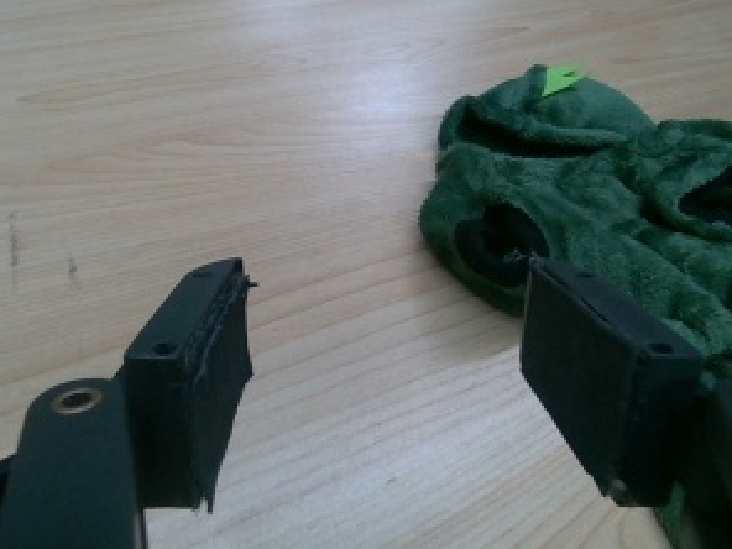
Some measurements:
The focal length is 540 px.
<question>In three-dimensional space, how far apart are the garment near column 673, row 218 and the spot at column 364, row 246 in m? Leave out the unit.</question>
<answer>0.13</answer>
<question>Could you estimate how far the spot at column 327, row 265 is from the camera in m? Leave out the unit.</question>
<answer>0.23</answer>
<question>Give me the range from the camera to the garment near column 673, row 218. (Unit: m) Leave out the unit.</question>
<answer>0.23</answer>
